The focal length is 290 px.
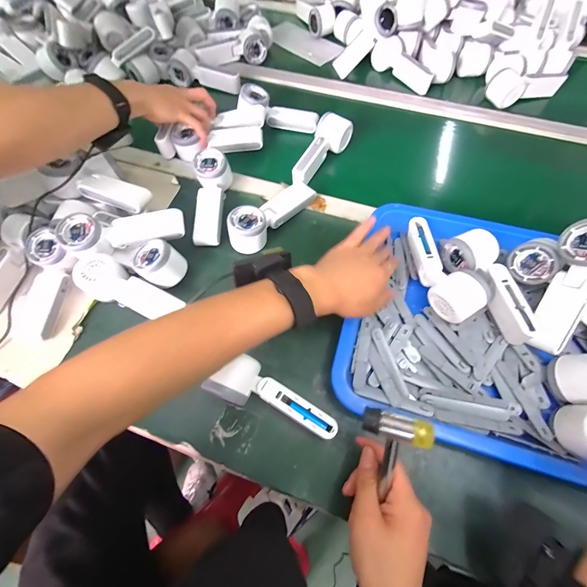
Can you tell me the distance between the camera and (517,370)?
1.228ft

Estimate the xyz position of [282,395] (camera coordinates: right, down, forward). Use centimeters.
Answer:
(-1.3, 11.9, 33.6)

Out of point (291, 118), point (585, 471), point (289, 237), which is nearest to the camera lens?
point (585, 471)

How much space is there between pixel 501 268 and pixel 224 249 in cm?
41.4

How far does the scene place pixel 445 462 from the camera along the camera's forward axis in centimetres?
34.0

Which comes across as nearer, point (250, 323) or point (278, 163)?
point (250, 323)

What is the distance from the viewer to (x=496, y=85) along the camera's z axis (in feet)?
2.054

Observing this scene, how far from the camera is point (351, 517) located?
10.90 inches

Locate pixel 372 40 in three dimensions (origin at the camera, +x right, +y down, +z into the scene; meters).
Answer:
(0.186, -0.592, 0.676)

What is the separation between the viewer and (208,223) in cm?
47.9

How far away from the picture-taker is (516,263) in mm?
411

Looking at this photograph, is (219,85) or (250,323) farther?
(219,85)

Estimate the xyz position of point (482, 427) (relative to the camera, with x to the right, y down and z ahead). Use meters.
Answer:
(0.220, 0.156, 0.337)

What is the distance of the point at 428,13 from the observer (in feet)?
2.289

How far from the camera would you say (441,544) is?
311 millimetres

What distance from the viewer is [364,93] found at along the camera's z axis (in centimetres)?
69.4

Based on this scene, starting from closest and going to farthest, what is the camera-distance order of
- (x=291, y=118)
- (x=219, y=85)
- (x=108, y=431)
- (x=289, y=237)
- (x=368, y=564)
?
1. (x=108, y=431)
2. (x=368, y=564)
3. (x=289, y=237)
4. (x=291, y=118)
5. (x=219, y=85)

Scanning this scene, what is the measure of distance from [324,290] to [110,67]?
0.768 meters

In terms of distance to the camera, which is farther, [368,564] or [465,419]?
[465,419]

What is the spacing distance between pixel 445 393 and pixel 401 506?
150 mm

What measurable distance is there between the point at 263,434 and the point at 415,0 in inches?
37.74

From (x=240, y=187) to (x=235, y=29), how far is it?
519 millimetres

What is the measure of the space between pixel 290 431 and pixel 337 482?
76mm
